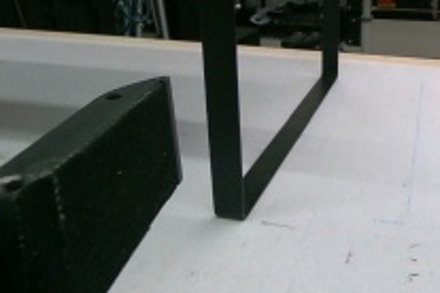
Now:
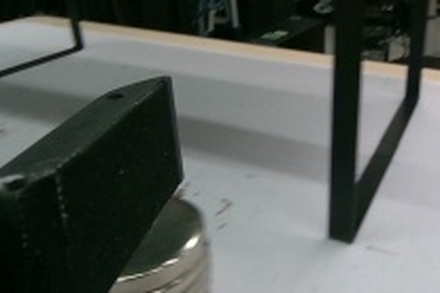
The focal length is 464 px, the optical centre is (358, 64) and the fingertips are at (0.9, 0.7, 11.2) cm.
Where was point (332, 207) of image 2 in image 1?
[214, 184]
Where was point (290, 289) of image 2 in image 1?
[158, 277]
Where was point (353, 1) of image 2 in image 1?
out of view
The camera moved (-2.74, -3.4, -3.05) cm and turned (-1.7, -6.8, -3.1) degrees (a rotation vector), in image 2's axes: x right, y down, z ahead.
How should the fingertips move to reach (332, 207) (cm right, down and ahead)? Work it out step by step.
In image 1: (214, 184)
Lens distortion: small
Without the rotation = (214, 184) rotated by (1.7, 6.8, 3.1) degrees = (268, 160)
Parallax in x = 268 - 332 = -64 px
Pixels from centre = 268 - 358 = -90 px
Depth = (focal length * move right - pixels from centre * move ahead) / parallax = (464 * (-2.74) - (-90) * (-3.05)) / (-64) = (-1271.36 - 274.5) / (-64) = -1545.86 / (-64) = 24.2 cm
Right of the camera = (x - centre x) * depth / focal length = (332 - 358) * 24.2 / 464 = -1.4 cm
Down from the camera = (y - centre y) * depth / focal length = (207 - 64) * 24.2 / 464 = 7.5 cm
From the fingertips = (right, down, depth) - fingertips = (-1.4, 7.5, 24.2) - (0.9, 0.7, 11.2) = (-2.3, 6.8, 13.0) cm
Between the fingers? no
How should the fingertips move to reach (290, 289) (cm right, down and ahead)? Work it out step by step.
In image 1: (158, 277)
Lens distortion: small
Without the rotation = (158, 277) rotated by (1.7, 6.8, 3.1) degrees = (212, 243)
Parallax in x = 212 - 290 = -78 px
Pixels from centre = 212 - 358 = -146 px
Depth = (focal length * move right - pixels from centre * move ahead) / parallax = (464 * (-2.74) - (-146) * (-3.05)) / (-78) = (-1271.36 - 445.3) / (-78) = -1716.66 / (-78) = 22.0 cm
Right of the camera = (x - centre x) * depth / focal length = (290 - 358) * 22.0 / 464 = -3.2 cm
Down from the camera = (y - centre y) * depth / focal length = (289 - 64) * 22.0 / 464 = 10.7 cm
From the fingertips = (right, down, depth) - fingertips = (-3.2, 10.7, 22.0) - (0.9, 0.7, 11.2) = (-4.1, 10.0, 10.8) cm
Between the fingers? no
